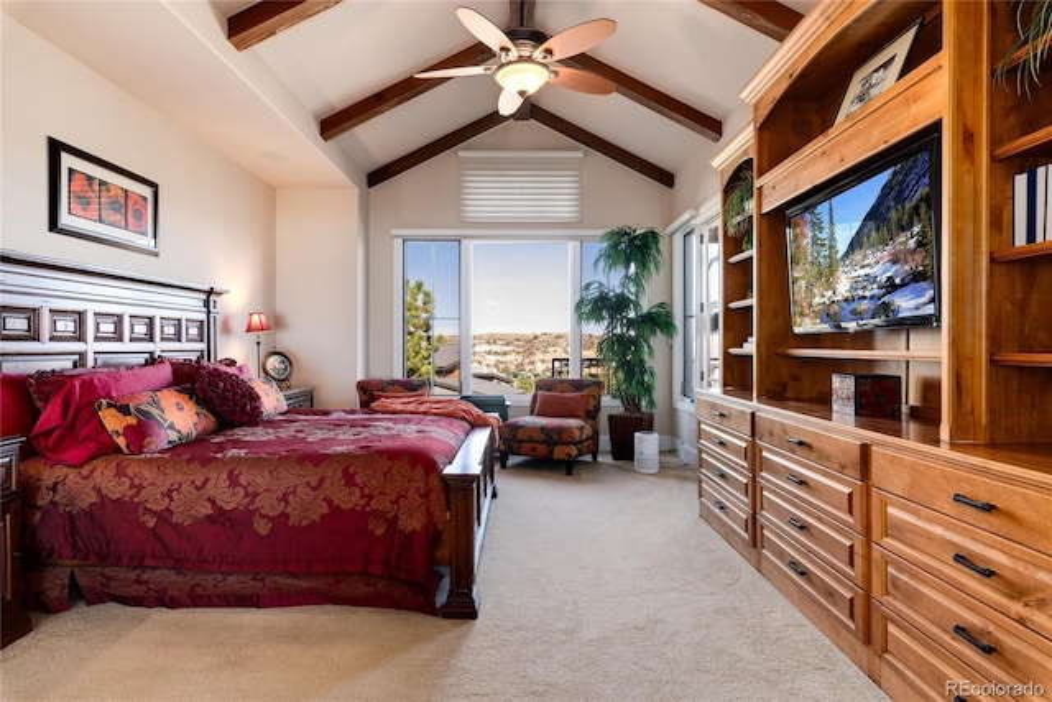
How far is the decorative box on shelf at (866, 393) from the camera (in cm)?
235.5
